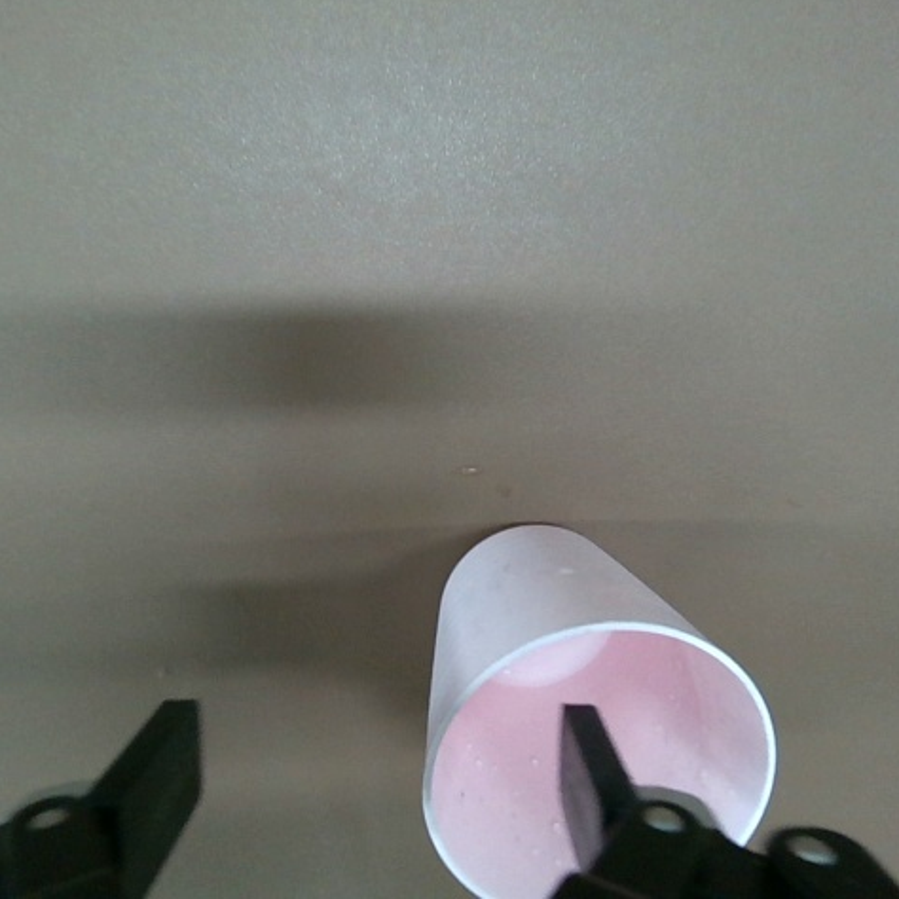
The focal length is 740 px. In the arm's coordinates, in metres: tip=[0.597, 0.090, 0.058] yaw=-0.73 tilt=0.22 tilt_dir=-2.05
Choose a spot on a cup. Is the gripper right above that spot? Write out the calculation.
Cup: at (520, 600)
Spot straight below the gripper: (381, 592)
Gap right in the picture: about 0.033 m
Gap up in the picture: about 0.027 m
Picture right, in the arm's axes = (cos(yaw), sin(yaw)) = (cos(-0.73), sin(-0.73)) = (0.745, -0.667)
Picture up, in the arm's axes = (-sin(yaw), cos(yaw)) = (0.667, 0.745)
Move = gap right * picture right + gap up * picture up = 0.033 * (0.745, -0.667) + 0.027 * (0.667, 0.745) = (0.043, -0.002) m
Goal = tip + move = (0.597, 0.090) + (0.043, -0.002) = (0.640, 0.088) m
Length of the move = sqrt(0.043^2 + (-0.002)^2) = 0.043 m
Lined up (within 0.02 m)? 0.043 >= 0.02, so no
